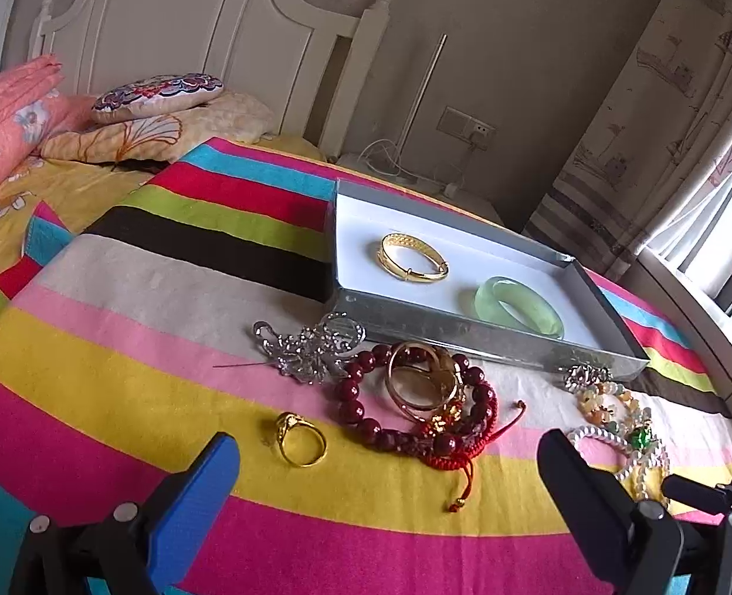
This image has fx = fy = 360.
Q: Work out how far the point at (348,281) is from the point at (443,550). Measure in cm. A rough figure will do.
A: 17 cm.
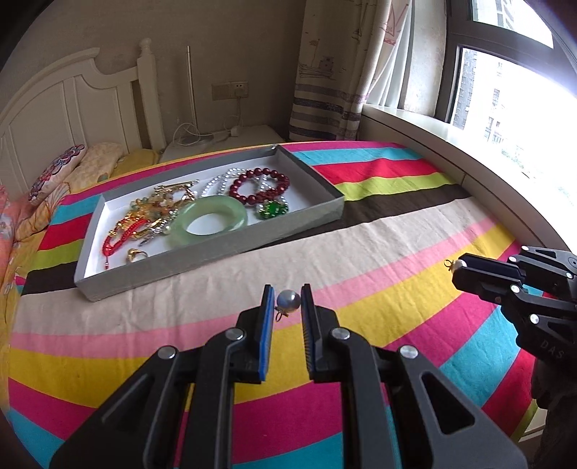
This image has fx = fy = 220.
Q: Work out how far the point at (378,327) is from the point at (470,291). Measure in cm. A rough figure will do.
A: 8 cm.
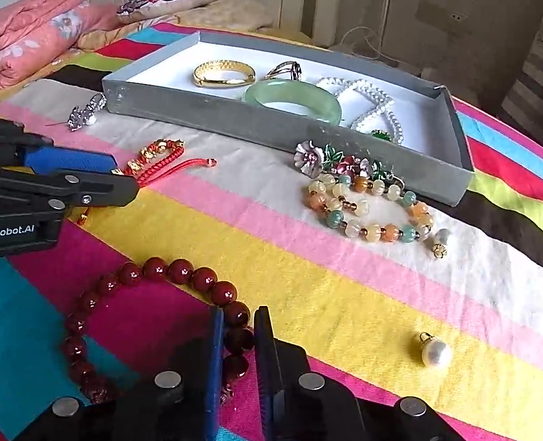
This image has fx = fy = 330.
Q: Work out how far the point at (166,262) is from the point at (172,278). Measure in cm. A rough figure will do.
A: 1 cm.
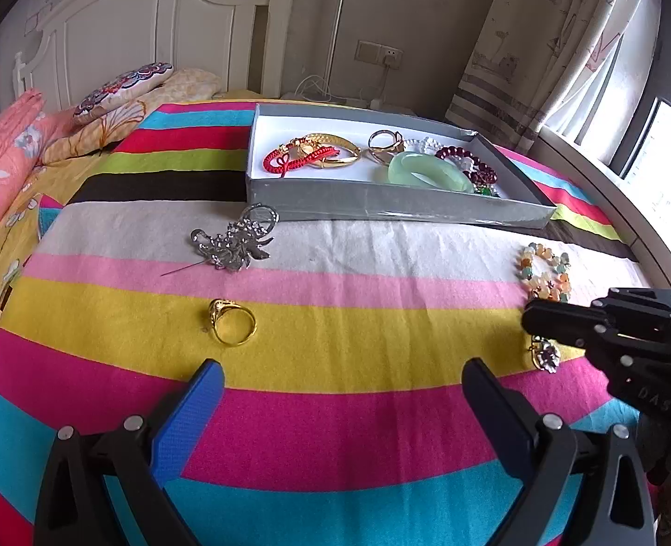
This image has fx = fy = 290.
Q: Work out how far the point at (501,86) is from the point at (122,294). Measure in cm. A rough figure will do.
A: 99 cm.
